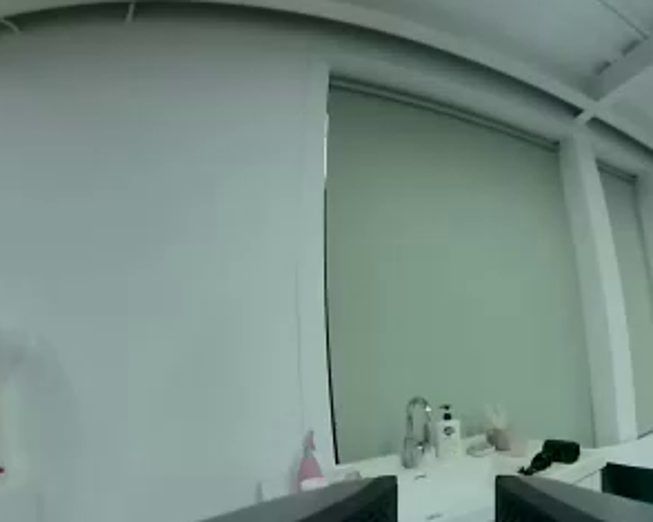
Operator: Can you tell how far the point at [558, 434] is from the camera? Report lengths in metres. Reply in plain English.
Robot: The photo places the point at [558, 434] at a depth of 1.4 meters.
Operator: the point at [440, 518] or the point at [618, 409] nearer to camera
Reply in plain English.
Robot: Between the point at [440, 518] and the point at [618, 409], the one that comes first in depth is the point at [440, 518].
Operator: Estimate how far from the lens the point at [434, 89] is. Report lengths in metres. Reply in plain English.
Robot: The photo places the point at [434, 89] at a depth of 1.8 meters.
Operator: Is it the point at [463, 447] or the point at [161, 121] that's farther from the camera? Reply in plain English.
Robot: Of the two, the point at [463, 447] and the point at [161, 121], the farther is the point at [161, 121].
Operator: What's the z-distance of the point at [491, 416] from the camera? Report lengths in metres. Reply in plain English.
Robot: In this image, the depth of the point at [491, 416] is roughly 1.2 meters.
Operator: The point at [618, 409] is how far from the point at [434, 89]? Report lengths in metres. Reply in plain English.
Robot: In the real scene, the point at [434, 89] and the point at [618, 409] are separated by 2.2 meters, point to point.
